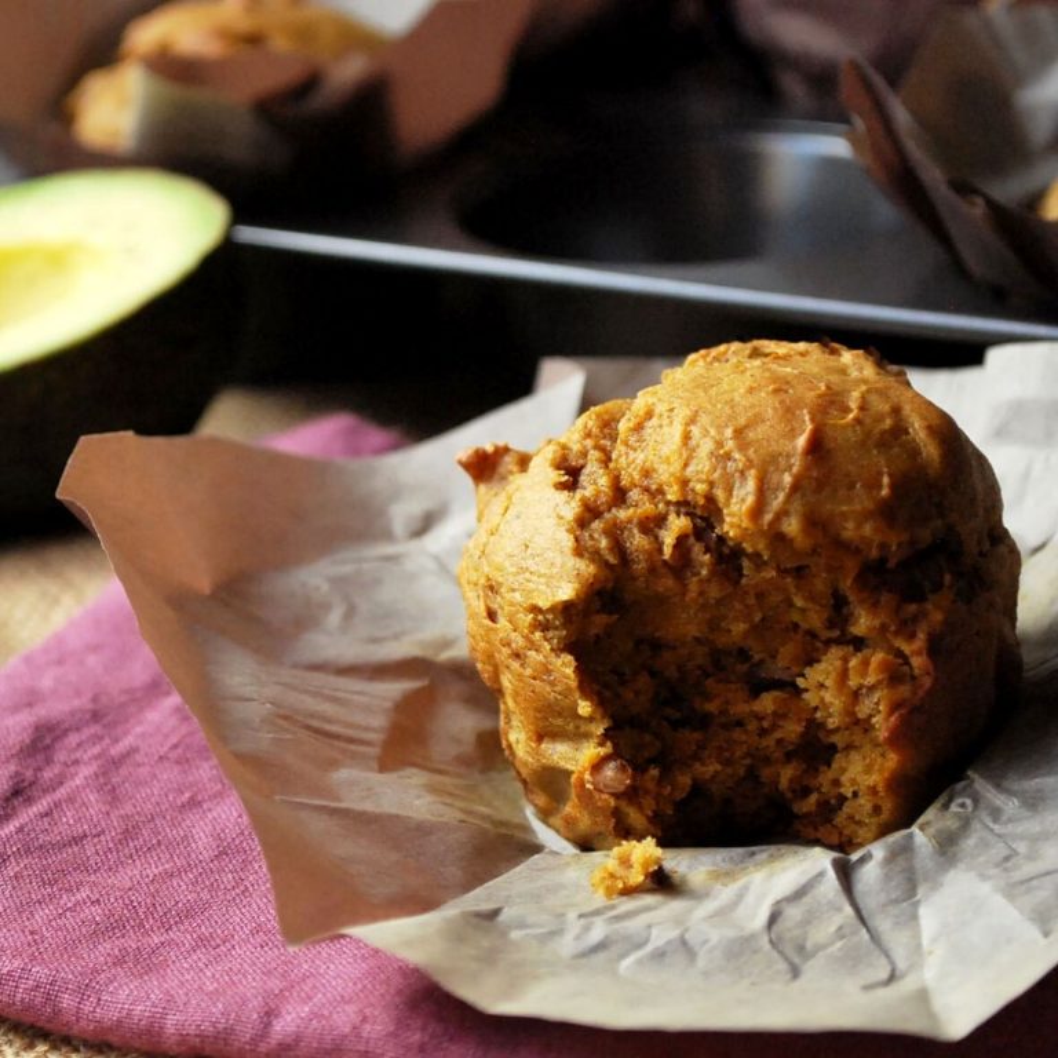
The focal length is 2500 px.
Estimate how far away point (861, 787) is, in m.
0.316
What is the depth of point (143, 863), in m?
0.330
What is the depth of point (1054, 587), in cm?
35.2
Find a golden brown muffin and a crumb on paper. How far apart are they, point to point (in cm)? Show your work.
Golden brown muffin: pixel (744, 605), depth: about 31.2 cm
Crumb on paper: pixel (631, 869), depth: about 30.6 cm
Difference in the image plane: about 3.5 cm
Depth difference = 31.2 - 30.6 = 0.6 cm
Distance = sqrt(difference in the image plane^2 + depth difference^2) = sqrt(3.5^2 + 0.6^2) = 3.6 cm
